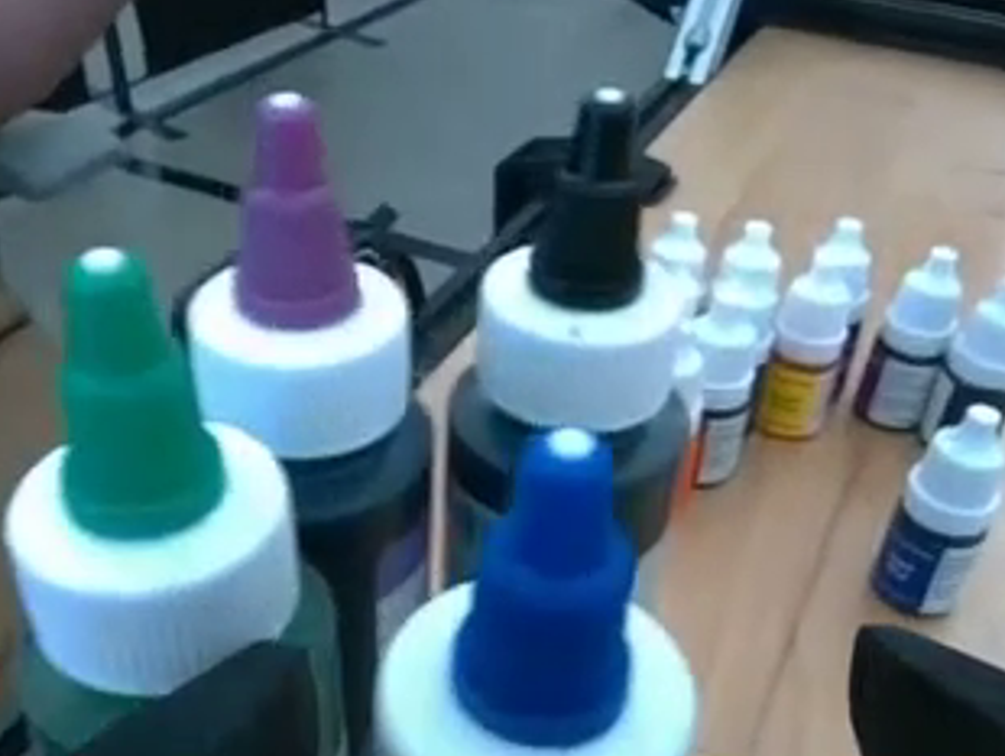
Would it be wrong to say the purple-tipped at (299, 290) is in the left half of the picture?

No

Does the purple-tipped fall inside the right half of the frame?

No

